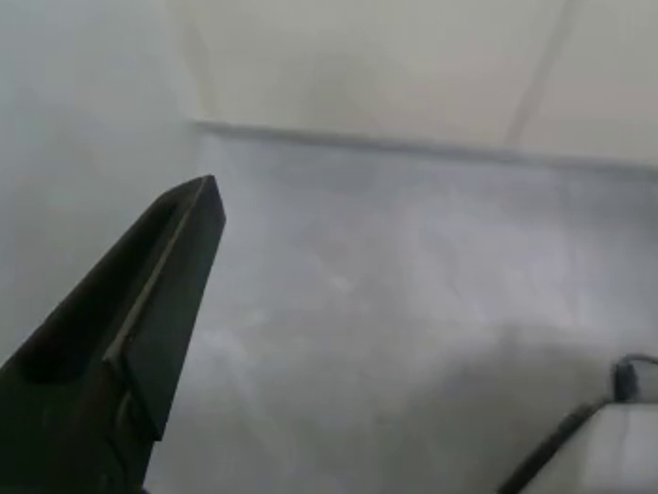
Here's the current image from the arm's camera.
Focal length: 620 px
(1) How far off is point (400,445) from whoever took this picture, in mm? A rough figure will do. Digits only.
Solution: 785
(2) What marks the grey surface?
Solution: Faint, cloudy light and dark patches
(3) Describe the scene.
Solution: A dark, pointed gripper finger comes in from the left over a blurry, mostly bare grey surface. Pale off-white panels run along the top. A white object with black parts and a thin black cable sits in the bottom right corner.
(4) Is point (202,370) nearer the camera than point (61,185) is?
Solution: No
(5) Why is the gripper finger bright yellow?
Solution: It isn't yellow; it's dark, nearly black.
